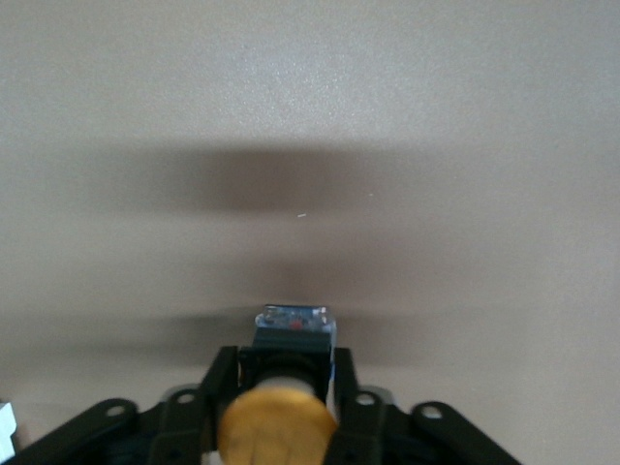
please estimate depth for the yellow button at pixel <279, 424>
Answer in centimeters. about 11.3 cm
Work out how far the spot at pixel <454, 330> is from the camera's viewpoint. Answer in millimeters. about 194 mm
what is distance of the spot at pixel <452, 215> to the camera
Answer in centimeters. about 17.9 cm
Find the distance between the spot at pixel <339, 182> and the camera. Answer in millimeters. about 173 mm
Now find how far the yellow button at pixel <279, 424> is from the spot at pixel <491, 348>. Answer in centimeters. about 13.4 cm
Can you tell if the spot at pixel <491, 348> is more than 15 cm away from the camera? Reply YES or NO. YES
